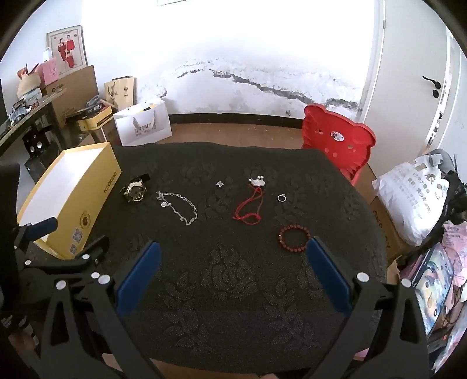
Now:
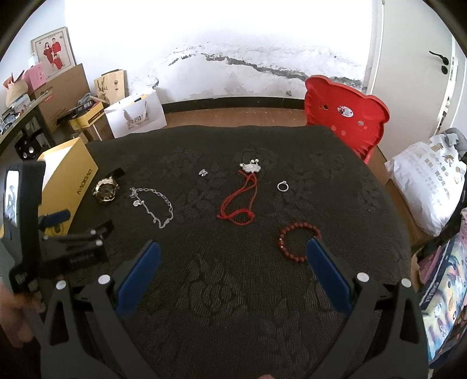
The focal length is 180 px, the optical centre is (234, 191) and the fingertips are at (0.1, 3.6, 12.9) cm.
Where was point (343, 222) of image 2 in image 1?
[328, 226]
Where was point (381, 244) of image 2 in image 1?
[359, 245]
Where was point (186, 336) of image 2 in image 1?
[209, 307]
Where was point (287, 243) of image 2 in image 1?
[285, 238]
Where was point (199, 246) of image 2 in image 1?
[219, 239]
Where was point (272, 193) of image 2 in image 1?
[274, 202]
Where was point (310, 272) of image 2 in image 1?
[302, 260]
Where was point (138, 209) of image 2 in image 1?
[166, 209]
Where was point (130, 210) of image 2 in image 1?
[158, 210]
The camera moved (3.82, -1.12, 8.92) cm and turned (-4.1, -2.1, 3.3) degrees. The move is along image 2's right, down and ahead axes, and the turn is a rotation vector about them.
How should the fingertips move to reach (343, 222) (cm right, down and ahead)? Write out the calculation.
In image 1: (328, 226)
Lens distortion: large, but it mostly cancels out here
Without the rotation = (328, 226) rotated by (4.1, 2.1, -3.3) degrees = (337, 208)
Shift in y = 208 − 222 = -14 px
Pixels from centre = 208 − 191 = 17 px
Depth = (focal length × move down − pixels from centre × move ahead) / shift = (180 × (-1.12) − 17 × 8.92) / (-14) = (-201.6 − 151.64) / (-14) = -353.24 / (-14) = 25.2 cm
Right of the camera ≈ 17.8 cm
Down from the camera ≈ 5.1 cm
Offset = (right, down, depth) − fingertips = (17.8, 5.1, 25.2) − (0.1, 3.6, 12.9) = (17.7, 1.5, 12.3) cm
Would the fingertips close on that exact spot? no
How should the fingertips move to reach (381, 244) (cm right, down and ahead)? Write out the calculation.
In image 1: (359, 245)
Lens distortion: too large to triangulate
Estimated depth ≈ 21.6 cm
Right of the camera ≈ 24.9 cm
Down from the camera ≈ 9.1 cm
Offset = (right, down, depth) − fingertips = (24.9, 9.1, 21.6) − (0.1, 3.6, 12.9) = (24.8, 5.5, 8.7) cm
Would the fingertips close on that exact spot? no
